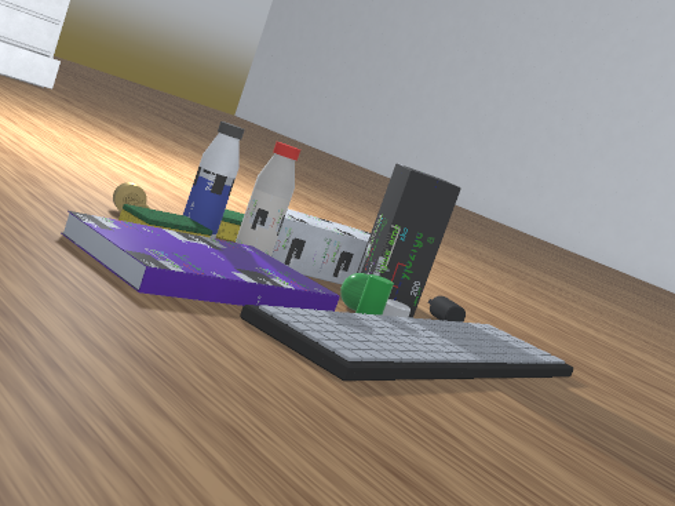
Query: How far from the camera would you say the cylinder @ (375, 295) is?
A. 91 cm
B. 130 cm
C. 63 cm
Result: A
Query: Do you think the book @ (193, 265) or the bottle @ (269, 200) is closer to the camera?
A. the bottle
B. the book
Result: B
Query: Depth reading at the box @ (409, 232)?
A. 165 cm
B. 59 cm
C. 99 cm
Result: C
Query: What's farther from the viewpoint: pixel (361, 332) or pixel (248, 171)?
A. pixel (361, 332)
B. pixel (248, 171)
Result: B
